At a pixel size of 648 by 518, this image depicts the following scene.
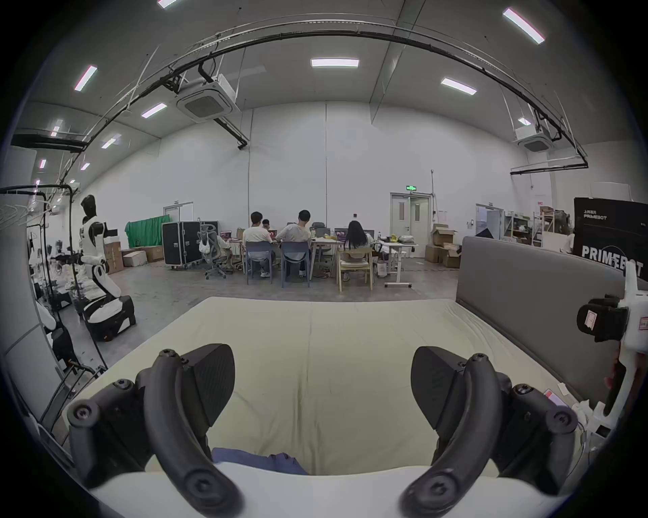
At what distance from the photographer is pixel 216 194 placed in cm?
583.1

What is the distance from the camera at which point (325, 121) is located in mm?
5320

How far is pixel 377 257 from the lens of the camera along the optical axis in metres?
4.652

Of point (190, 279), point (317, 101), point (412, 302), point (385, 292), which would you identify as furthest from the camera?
point (317, 101)

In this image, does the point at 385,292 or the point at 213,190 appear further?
the point at 213,190

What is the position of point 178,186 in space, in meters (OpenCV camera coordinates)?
(-5.698, -2.863, 5.756)

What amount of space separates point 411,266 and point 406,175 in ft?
10.117

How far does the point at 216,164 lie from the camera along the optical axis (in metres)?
5.624

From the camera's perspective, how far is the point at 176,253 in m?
4.117

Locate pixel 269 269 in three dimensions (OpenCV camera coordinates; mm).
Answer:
(-1118, 196, 3791)

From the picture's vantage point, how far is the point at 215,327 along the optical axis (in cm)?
95.2

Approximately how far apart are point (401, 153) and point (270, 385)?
271.79 inches

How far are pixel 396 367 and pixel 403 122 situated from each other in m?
7.356

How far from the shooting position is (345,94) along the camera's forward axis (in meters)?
4.740

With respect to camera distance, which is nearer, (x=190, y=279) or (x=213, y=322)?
(x=213, y=322)

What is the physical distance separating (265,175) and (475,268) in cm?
618.8

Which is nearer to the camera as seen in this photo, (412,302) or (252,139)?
(412,302)

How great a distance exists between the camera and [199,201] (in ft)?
19.265

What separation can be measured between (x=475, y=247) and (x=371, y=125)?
6.143 m

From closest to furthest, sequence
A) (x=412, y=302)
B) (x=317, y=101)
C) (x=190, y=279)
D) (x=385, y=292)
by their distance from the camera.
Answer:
(x=412, y=302)
(x=385, y=292)
(x=190, y=279)
(x=317, y=101)

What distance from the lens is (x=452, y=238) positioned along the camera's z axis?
17.483 ft

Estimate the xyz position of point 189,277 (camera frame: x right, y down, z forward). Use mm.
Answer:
(-3116, 411, 3730)

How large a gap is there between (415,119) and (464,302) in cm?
701.9
